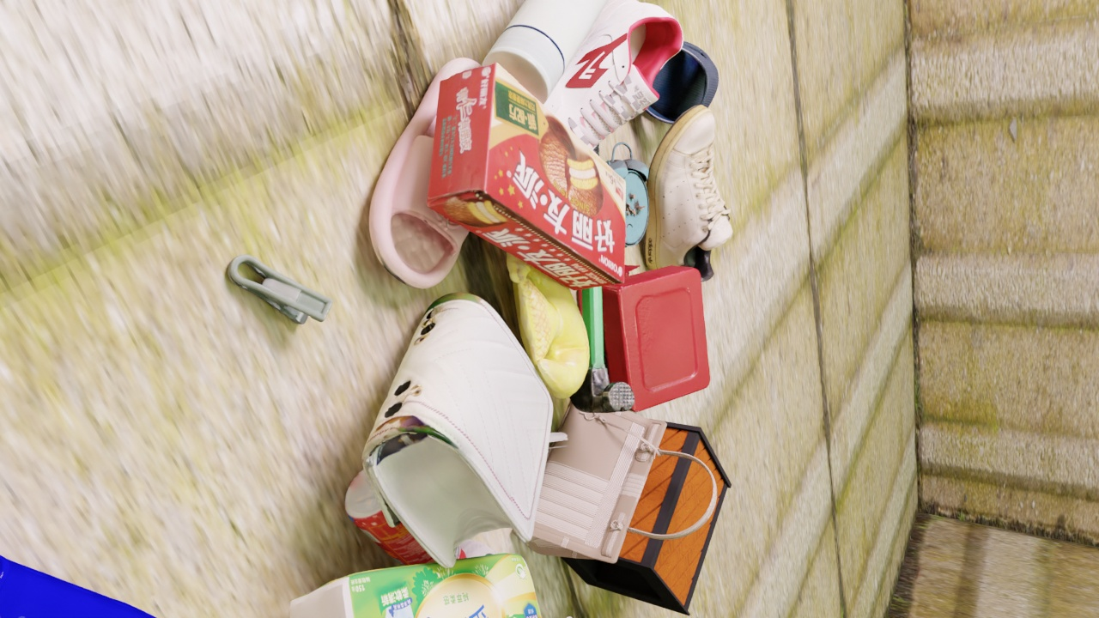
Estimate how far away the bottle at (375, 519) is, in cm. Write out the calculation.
Edge pixels: (358, 473), (427, 562)
Real size parallel to the image plane ≈ 9.8 cm
Size in the image = √((427 - 358)² + (562 - 473)²) = 113 px
Focal length ≈ 790 px
Distance from the camera = focal length · real size / size in the image = 790 · 9.8 / 113 = 68.5 cm
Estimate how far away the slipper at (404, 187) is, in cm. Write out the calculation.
Edge pixels: (446, 63), (430, 288)
Real size parallel to the image plane ≈ 19.7 cm
Size in the image = √((446 - 430)² + (288 - 63)²) = 226 px
Distance from the camera = focal length · real size / size in the image = 790 · 19.7 / 226 = 68.9 cm
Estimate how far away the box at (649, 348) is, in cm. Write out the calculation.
Edge pixels: (640, 273), (640, 410)
Real size parallel to the image plane ≈ 16.5 cm
Size in the image = 410 - 273 = 137 px
Distance from the camera = focal length · real size / size in the image = 790 · 16.5 / 137 = 95.1 cm
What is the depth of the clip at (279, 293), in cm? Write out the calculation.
Edge pixels: (228, 264), (325, 317)
Real size parallel to the image plane ≈ 8.0 cm
Size in the image = √((325 - 228)² + (317 - 264)²) = 111 px
Distance from the camera = focal length · real size / size in the image = 790 · 8.0 / 111 = 56.9 cm
